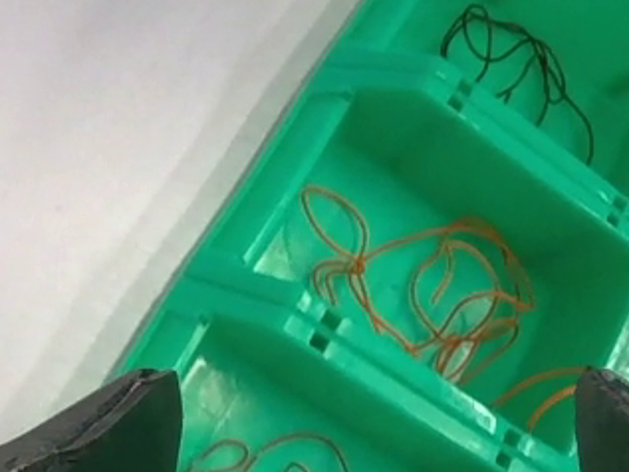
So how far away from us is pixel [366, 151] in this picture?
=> 428 millimeters
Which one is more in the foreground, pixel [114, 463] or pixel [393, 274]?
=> pixel [114, 463]
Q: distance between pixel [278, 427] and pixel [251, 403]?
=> 17 millimeters
